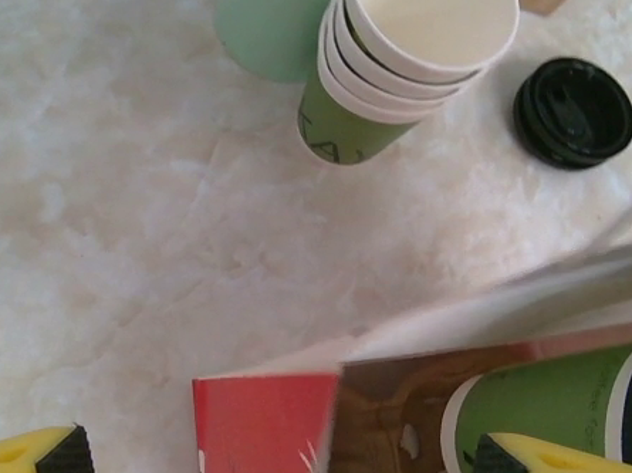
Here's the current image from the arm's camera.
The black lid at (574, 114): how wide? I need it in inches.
About 3.4 in.
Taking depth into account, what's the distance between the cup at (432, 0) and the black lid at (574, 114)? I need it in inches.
About 8.6 in.
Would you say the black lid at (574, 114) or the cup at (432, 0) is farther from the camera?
The black lid.
